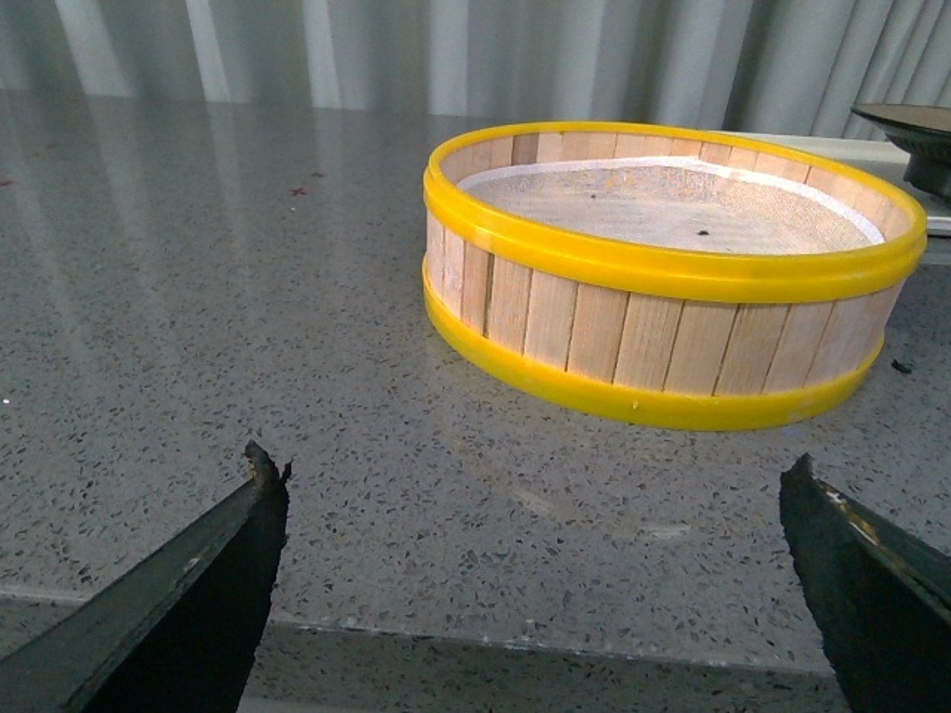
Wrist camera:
The distance separating the steamer basket seen at x=705, y=337 from the fingertips is 4.8 in.
